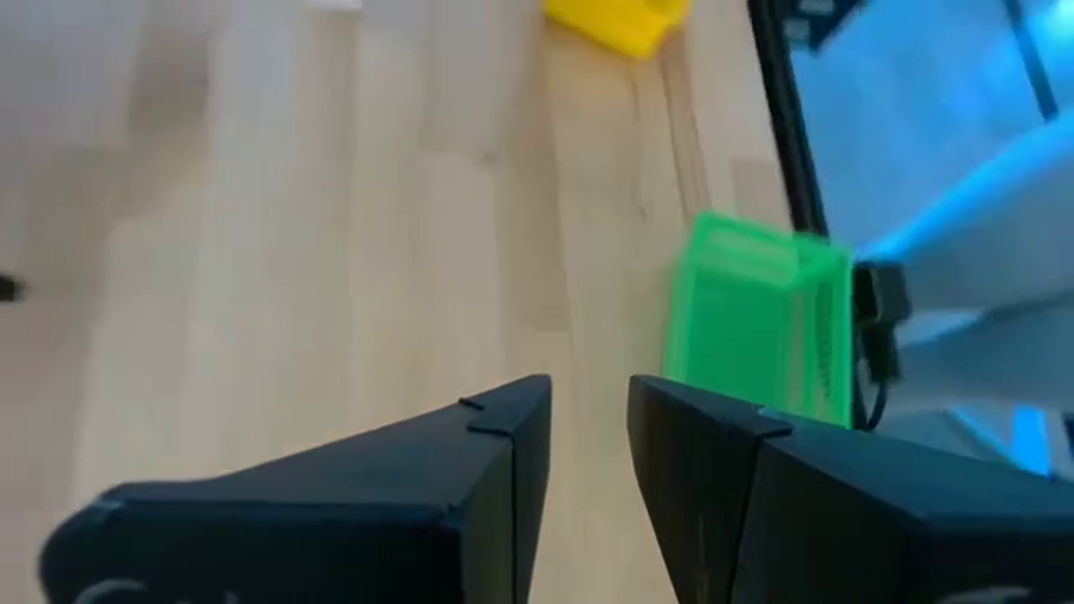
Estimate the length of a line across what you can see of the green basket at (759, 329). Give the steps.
Actual size: about 12.4 cm
Opposite edges: (673, 295), (849, 336)
Size in the image = sqrt((849 - 673)^2 + (336 - 295)^2) = 181 px
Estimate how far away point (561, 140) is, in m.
0.43
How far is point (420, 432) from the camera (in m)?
0.07
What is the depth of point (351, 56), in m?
0.40
